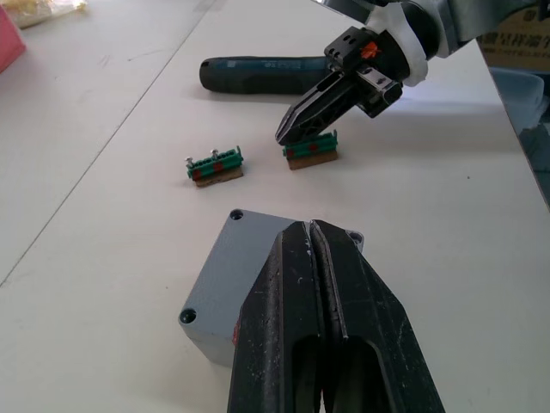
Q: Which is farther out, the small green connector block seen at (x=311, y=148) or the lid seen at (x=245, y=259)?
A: the small green connector block
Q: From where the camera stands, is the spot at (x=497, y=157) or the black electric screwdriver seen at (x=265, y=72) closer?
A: the spot at (x=497, y=157)
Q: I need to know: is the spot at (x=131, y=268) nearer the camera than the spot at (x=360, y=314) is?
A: nope
